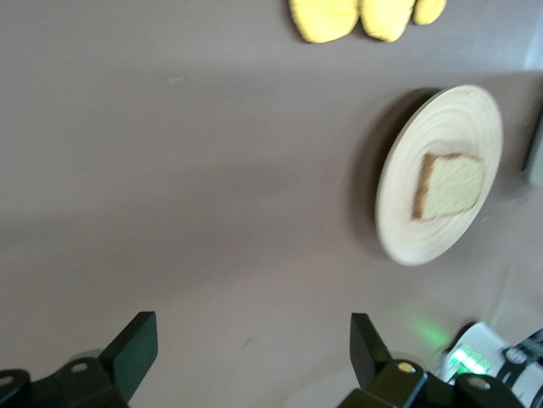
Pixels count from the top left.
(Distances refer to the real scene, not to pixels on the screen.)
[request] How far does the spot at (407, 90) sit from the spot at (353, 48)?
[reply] About 12.5 centimetres
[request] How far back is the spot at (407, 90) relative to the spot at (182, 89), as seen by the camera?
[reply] About 15.6 centimetres
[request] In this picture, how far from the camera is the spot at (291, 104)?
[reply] About 39.5 centimetres
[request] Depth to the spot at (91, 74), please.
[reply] About 28.5 centimetres
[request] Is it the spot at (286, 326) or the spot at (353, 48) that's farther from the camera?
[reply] The spot at (286, 326)
